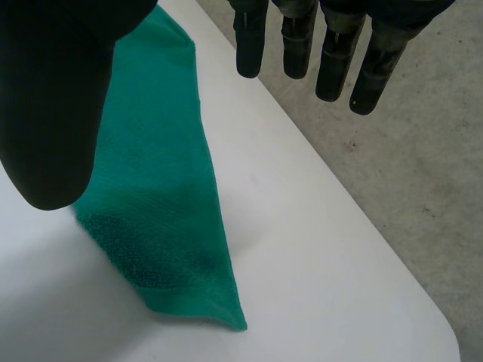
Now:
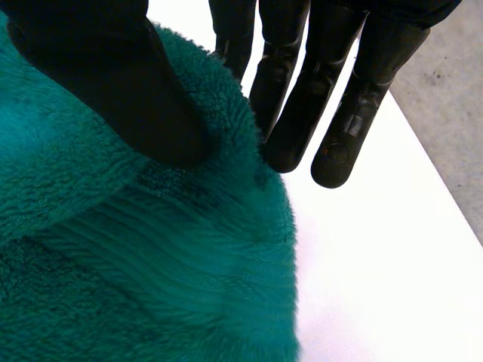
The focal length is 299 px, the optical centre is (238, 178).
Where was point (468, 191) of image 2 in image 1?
[391, 230]
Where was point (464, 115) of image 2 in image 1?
[377, 172]
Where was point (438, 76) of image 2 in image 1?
[354, 145]
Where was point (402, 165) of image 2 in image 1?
[343, 215]
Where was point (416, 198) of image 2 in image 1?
[358, 240]
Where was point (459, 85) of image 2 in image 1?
[369, 151]
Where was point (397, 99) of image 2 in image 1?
[327, 163]
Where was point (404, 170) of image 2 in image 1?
[345, 218]
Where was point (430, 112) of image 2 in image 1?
[353, 172]
